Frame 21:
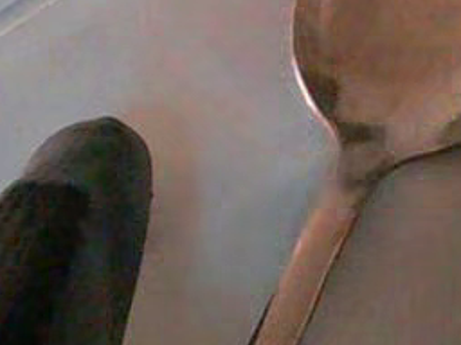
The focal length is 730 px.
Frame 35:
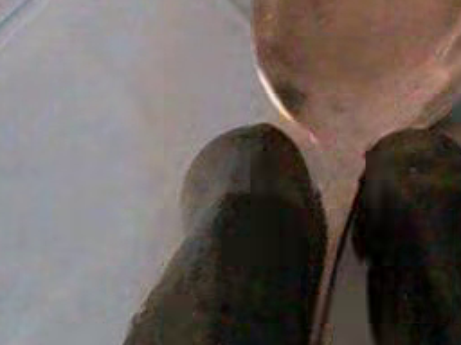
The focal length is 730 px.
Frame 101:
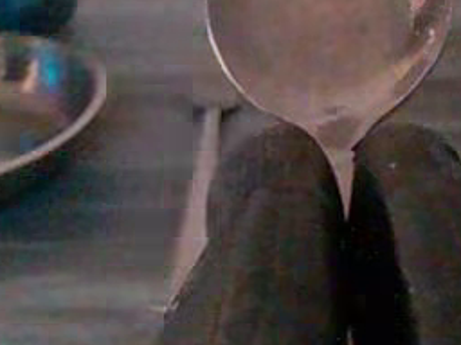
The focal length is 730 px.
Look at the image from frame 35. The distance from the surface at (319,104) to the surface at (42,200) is 5.1 centimeters.
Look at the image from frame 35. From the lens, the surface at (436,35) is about 10.3 centimeters away.
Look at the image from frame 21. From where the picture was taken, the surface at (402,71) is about 10.7 centimeters away.
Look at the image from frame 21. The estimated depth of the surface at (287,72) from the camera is 11.4 centimeters.
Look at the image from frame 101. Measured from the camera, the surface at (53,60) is 38.3 centimeters away.
